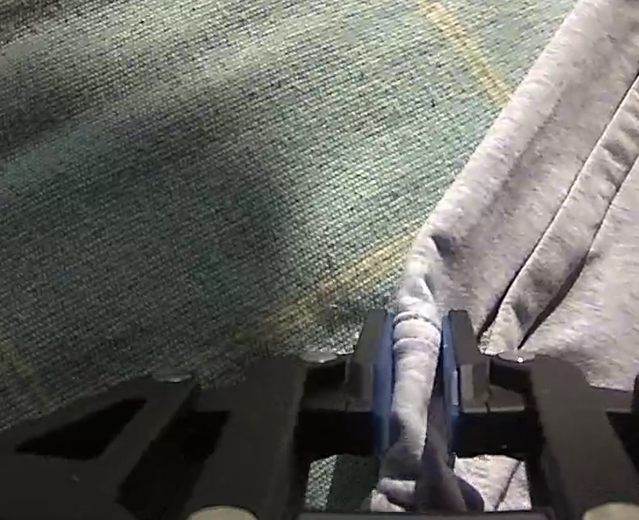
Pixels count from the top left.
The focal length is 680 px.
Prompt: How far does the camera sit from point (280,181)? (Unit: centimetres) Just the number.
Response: 16.8

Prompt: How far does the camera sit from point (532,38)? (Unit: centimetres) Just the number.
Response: 19.8

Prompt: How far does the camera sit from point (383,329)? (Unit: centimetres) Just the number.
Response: 13.6

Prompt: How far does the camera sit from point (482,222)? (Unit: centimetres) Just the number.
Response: 17.1

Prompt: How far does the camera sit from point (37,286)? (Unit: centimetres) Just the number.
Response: 14.8

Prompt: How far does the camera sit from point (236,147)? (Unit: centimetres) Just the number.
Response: 16.6

